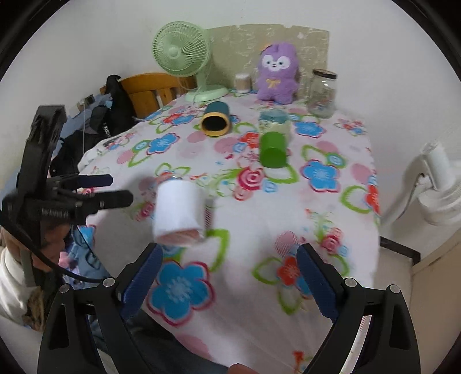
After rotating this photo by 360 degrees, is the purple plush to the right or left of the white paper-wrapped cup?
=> Right
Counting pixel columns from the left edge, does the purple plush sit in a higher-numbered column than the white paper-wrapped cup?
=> Yes
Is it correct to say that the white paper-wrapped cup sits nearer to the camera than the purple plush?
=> Yes
